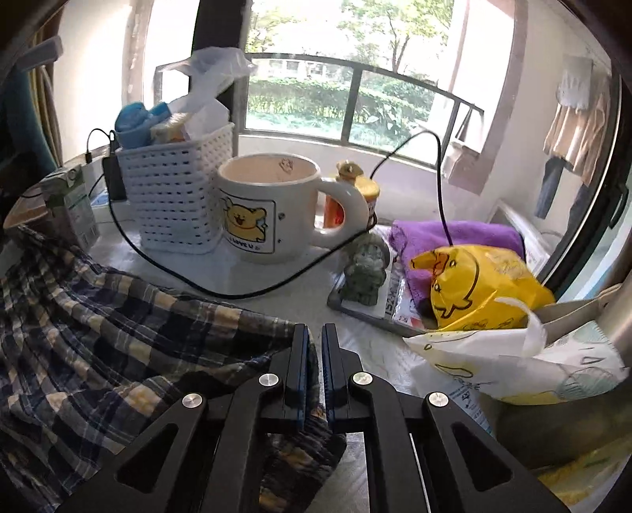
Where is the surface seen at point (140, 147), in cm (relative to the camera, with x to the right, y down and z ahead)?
(-14.9, -10.5, 14.9)

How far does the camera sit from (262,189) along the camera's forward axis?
18.2 cm

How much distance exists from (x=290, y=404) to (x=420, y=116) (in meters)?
2.052

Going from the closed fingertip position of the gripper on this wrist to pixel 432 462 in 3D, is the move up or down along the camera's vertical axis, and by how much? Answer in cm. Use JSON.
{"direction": "down", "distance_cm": 1.9}

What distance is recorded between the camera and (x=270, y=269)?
0.220 meters

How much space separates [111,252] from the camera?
0.212 m

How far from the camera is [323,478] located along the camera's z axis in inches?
3.86

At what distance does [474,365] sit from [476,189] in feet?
6.676

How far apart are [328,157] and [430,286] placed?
1.707 meters

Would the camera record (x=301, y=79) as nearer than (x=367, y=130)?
Yes

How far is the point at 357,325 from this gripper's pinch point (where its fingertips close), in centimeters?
6.7

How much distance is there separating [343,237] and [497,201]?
206.8cm

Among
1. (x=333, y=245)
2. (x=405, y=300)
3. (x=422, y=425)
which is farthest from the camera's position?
(x=333, y=245)

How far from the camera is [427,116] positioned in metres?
1.464

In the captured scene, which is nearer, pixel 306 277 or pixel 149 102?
pixel 306 277

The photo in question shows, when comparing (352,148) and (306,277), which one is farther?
(352,148)

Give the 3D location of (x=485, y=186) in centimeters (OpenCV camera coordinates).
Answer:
(137.8, -66.2, 150.6)

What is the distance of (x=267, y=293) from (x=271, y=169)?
5.48 inches

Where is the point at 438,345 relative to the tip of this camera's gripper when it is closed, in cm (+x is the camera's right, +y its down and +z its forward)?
(6.3, 0.2, -2.0)

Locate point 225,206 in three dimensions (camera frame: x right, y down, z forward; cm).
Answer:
(-7.7, -5.5, 19.9)

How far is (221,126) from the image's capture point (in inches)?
7.47

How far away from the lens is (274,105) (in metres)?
1.526

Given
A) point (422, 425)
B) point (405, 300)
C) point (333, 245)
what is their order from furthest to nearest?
point (333, 245)
point (405, 300)
point (422, 425)

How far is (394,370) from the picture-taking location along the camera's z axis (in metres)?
0.159

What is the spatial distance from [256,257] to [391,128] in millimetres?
1869

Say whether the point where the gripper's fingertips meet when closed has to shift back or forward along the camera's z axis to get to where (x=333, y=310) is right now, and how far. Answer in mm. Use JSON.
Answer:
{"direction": "forward", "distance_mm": 67}

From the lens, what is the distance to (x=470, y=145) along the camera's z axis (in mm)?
1448
